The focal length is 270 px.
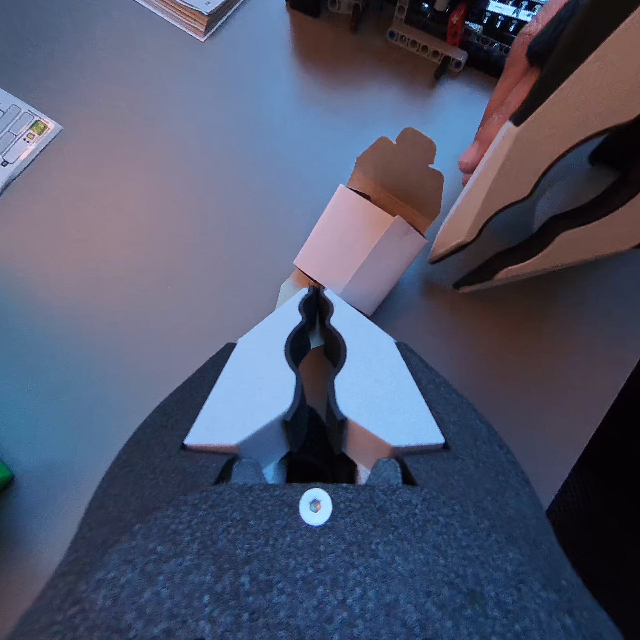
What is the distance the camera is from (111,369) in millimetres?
145

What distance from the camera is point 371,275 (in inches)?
5.22

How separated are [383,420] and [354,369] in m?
0.020

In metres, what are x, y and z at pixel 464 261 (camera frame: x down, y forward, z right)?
(-0.034, 0.157, 0.085)

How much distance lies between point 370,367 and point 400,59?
0.705 feet

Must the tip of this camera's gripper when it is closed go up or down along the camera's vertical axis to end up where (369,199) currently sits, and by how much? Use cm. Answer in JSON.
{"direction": "up", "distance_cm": 4.6}

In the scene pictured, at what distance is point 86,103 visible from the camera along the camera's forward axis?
0.172m

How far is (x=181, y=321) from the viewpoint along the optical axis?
0.492 ft

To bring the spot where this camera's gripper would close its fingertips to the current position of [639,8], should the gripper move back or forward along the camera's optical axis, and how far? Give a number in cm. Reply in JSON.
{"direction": "back", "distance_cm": 7.9}

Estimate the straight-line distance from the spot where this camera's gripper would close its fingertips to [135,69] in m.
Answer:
0.195

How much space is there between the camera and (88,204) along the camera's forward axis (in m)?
0.161

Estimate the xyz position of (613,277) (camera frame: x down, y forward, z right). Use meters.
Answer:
(-0.025, 0.156, 0.171)

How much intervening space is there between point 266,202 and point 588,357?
0.667 feet

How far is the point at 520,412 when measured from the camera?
14.4cm

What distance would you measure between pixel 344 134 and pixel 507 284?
0.444 feet

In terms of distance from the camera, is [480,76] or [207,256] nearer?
[207,256]

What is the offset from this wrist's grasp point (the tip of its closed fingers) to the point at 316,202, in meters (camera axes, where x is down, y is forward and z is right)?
(-0.057, 0.010, -0.002)

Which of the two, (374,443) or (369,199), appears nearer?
(374,443)

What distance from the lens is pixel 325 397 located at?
144 mm

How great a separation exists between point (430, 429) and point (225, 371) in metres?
0.061

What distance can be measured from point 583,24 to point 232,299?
0.539 feet

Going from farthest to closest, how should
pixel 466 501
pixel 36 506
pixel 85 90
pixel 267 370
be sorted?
1. pixel 85 90
2. pixel 36 506
3. pixel 267 370
4. pixel 466 501

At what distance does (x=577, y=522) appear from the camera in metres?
0.175

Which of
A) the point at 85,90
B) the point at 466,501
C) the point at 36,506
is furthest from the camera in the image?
the point at 85,90

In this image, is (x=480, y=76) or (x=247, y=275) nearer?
(x=247, y=275)

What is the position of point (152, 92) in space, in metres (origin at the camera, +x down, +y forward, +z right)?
(-0.147, 0.174, -0.109)

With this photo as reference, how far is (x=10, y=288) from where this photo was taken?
15.2cm
